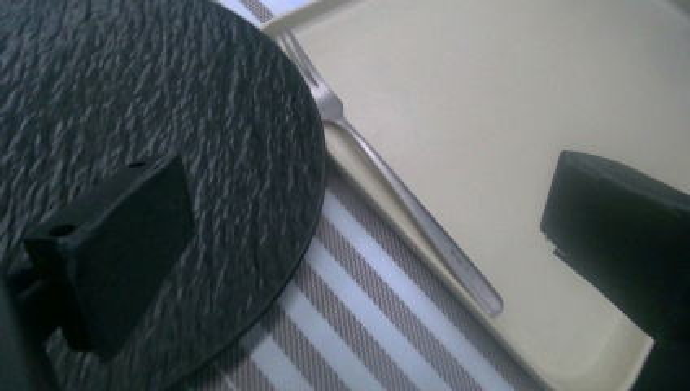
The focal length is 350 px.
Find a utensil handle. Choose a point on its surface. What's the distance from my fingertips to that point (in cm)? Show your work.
Where the fingertips would meet: at (360, 180), depth ~ 10.8 cm
Utensil handle: at (458, 264), depth ~ 17.9 cm
Ahead = object depth - fingertip depth = 17.9 - 10.8 = 7.1 cm
Right of the fingertips ~ 5.2 cm
Down from the fingertips ~ 3.9 cm
Distance = sqrt(ahead**2 + right**2 + down**2) = sqrt(7.1**2 + 5.2**2 + 3.9**2) = 9.6 cm
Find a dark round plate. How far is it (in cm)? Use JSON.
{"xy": [140, 77], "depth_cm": 17.9}
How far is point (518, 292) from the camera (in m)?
0.184
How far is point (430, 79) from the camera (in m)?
0.231
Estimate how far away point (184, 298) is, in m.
0.138
